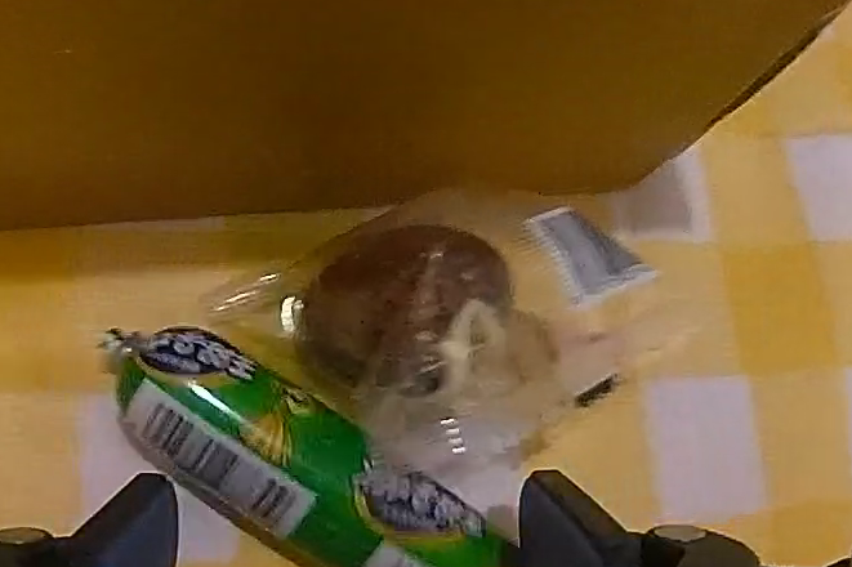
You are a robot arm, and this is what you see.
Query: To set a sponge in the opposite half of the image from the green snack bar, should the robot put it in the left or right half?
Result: right
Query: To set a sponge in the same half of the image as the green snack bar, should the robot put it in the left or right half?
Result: left
